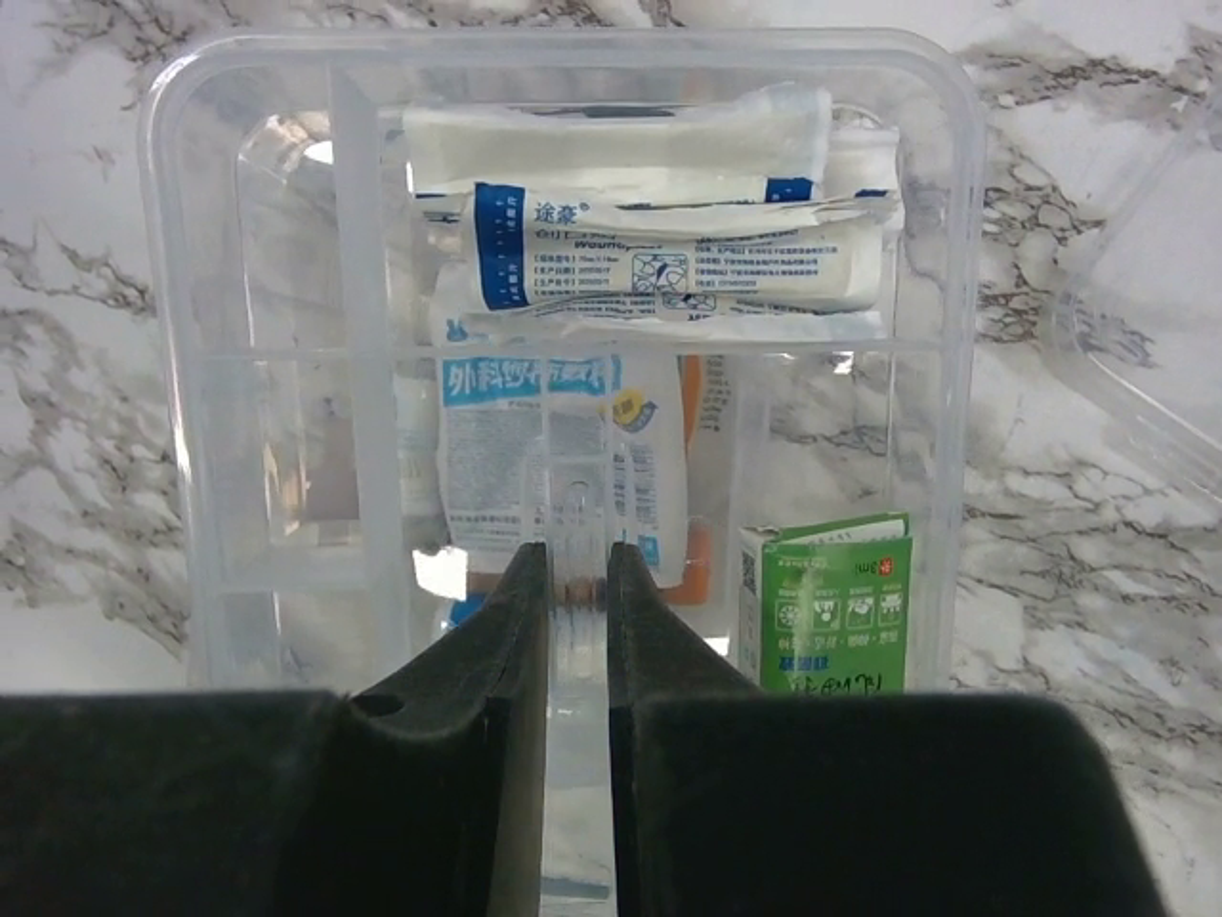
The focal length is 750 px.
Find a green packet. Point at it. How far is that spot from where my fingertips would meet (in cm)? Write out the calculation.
Where the fingertips would meet: at (585, 561), depth ~ 14.9 cm
Green packet: at (825, 587), depth ~ 15.8 cm
Ahead = object depth - fingertip depth = 15.8 - 14.9 = 0.9 cm
Right of the fingertips ~ 5.0 cm
Down from the fingertips ~ 0.7 cm
Total distance = sqrt(ahead**2 + right**2 + down**2) = sqrt(0.9**2 + 5.0**2 + 0.7**2) = 5.1 cm
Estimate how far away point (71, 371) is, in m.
0.369
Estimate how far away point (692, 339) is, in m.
0.159
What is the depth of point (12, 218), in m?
0.373
